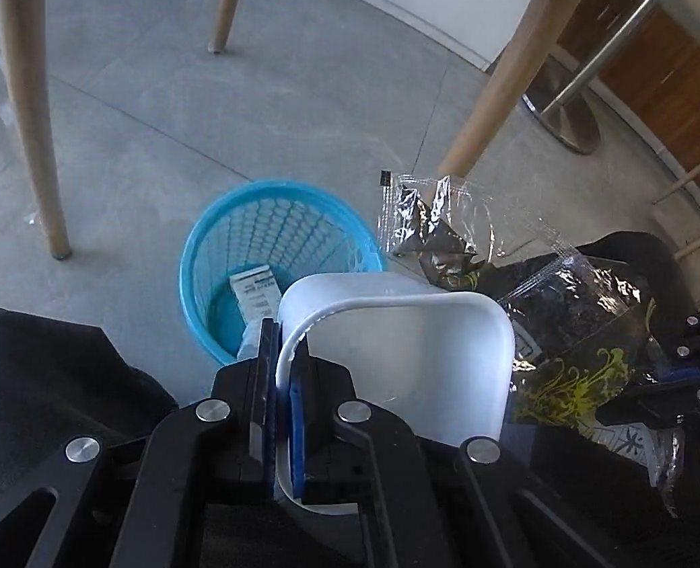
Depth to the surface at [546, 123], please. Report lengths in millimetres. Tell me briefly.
The surface at [546, 123] sits about 1286 mm away.
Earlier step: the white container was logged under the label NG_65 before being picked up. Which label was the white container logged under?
NG_65
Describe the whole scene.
A black gripper holds the rim of a white plastic container above a grey floor. A blue mesh basket with a pale packet inside stands beyond it, and a clear plastic bag with yellow-green markings is on the right. Wooden furniture legs and a round metal base are visible in the background.
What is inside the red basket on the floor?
The basket is blue, and it holds a small pale packet.
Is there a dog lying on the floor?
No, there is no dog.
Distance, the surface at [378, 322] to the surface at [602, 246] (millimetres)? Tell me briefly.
Straight line: 343 mm.
